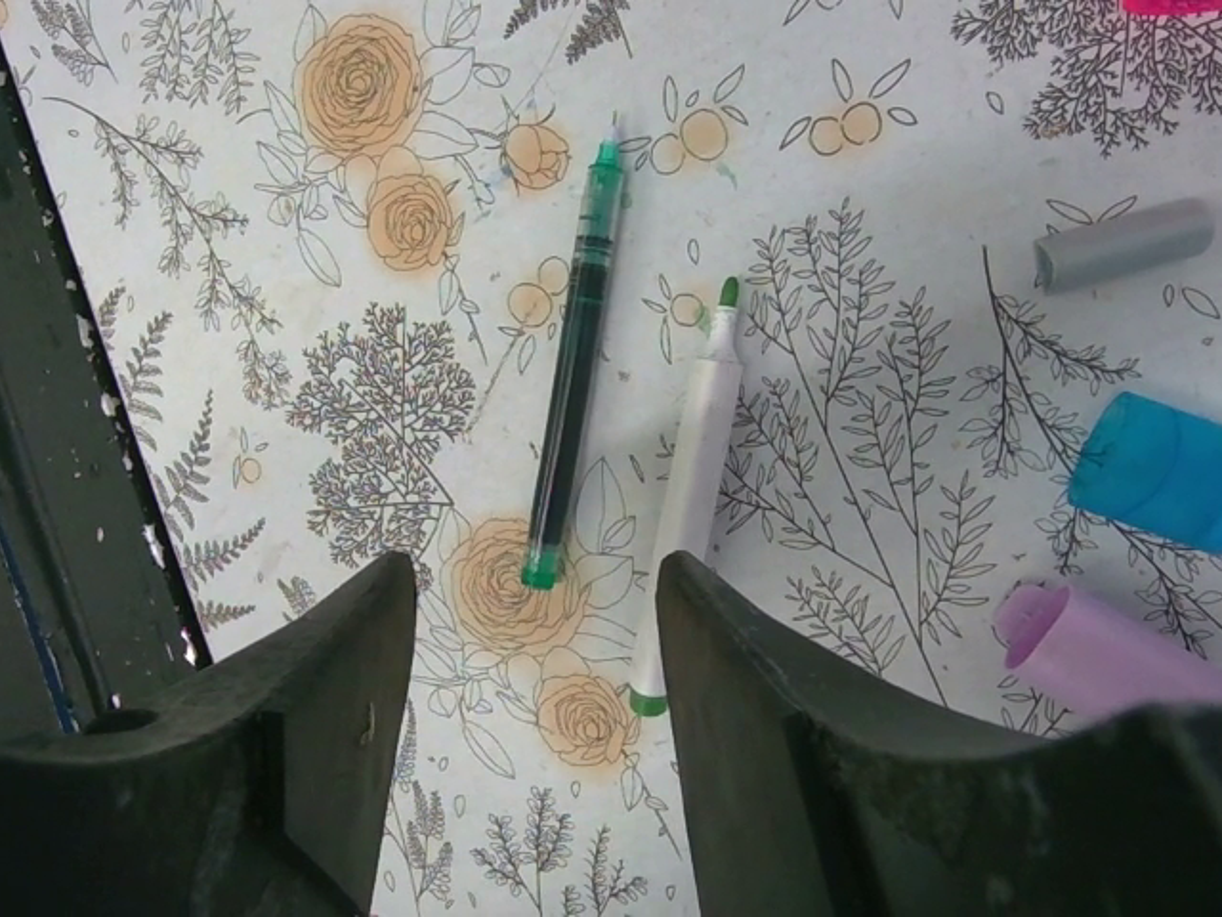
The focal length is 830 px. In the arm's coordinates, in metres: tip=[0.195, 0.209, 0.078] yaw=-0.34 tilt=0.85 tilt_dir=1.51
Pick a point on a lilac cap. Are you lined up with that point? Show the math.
Lilac cap: pixel (1106, 667)
Spot straight below the gripper: (622, 516)
Gap right in the image ≈ 0.108 m
Gap up in the image ≈ -0.027 m
Image right, in the arm's axes = (cos(yaw), sin(yaw)) = (cos(-0.34), sin(-0.34)) = (0.943, -0.333)
Image up, in the arm's axes = (-sin(yaw), cos(yaw)) = (0.333, 0.943)
Move = gap right * image right + gap up * image up = 0.108 * (0.943, -0.333) + (-0.027) * (0.333, 0.943) = (0.093, -0.061) m
Target = tip + move = (0.195, 0.209) + (0.093, -0.061) = (0.288, 0.148) m
Distance to move = sqrt(0.093^2 + (-0.061)^2) = 0.111 m
Lined up (within 0.02 m)? 0.111 >= 0.02, so no
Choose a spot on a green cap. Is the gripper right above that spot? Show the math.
Green cap: pixel (539, 574)
Spot straight below the gripper: (622, 516)
Gap right in the image ≈ -0.021 m
Gap up in the image ≈ -0.016 m
Image right, in the arm's axes = (cos(yaw), sin(yaw)) = (cos(-0.34), sin(-0.34)) = (0.943, -0.333)
Image up, in the arm's axes = (-sin(yaw), cos(yaw)) = (0.333, 0.943)
Move = gap right * image right + gap up * image up = -0.021 * (0.943, -0.333) + (-0.016) * (0.333, 0.943) = (-0.025, -0.008) m
Target = tip + move = (0.195, 0.209) + (-0.025, -0.008) = (0.170, 0.201) m
Distance to move = sqrt((-0.025)^2 + (-0.008)^2) = 0.026 m
Lined up (within 0.02 m)? 0.026 >= 0.02, so no
